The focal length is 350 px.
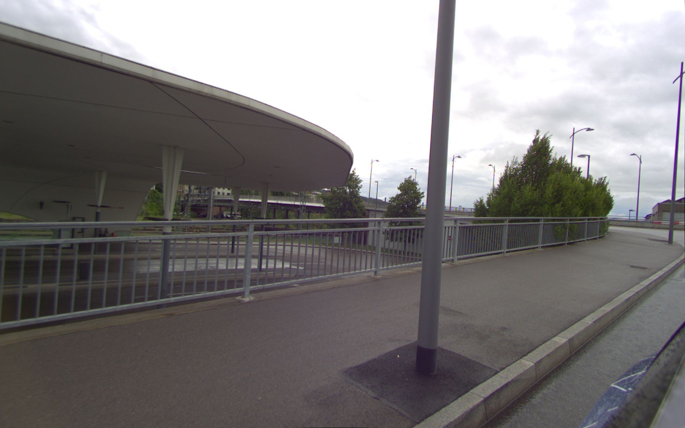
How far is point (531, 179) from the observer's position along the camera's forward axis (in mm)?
13381

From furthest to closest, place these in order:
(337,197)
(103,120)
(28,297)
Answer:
(337,197) > (28,297) > (103,120)

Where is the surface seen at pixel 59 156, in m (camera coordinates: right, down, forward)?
(-16.01, -2.95, 20.33)

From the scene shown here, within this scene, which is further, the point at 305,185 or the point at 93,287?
the point at 305,185

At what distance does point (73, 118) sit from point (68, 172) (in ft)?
95.5

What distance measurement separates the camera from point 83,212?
1457 inches

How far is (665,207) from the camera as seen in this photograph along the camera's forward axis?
60.5m

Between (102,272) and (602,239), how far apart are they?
27.9 m

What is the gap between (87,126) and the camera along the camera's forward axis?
435 inches

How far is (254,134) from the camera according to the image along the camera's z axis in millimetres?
12078

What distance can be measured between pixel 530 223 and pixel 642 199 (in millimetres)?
44661

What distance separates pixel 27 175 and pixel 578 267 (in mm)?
43743

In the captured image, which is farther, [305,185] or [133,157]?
[305,185]

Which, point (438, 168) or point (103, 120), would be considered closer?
point (438, 168)

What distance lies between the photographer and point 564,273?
287 inches

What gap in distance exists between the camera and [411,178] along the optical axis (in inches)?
2031

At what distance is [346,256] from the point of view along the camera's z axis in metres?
5.74

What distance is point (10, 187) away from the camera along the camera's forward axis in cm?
3324

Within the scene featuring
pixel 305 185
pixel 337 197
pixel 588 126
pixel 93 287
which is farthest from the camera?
pixel 337 197

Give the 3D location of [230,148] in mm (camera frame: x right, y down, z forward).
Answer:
(-4042, -2224, 13355)

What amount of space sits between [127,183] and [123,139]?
30222mm

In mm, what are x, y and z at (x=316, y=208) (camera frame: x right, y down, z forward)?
(-4547, -363, 74893)

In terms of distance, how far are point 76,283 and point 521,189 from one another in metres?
22.0
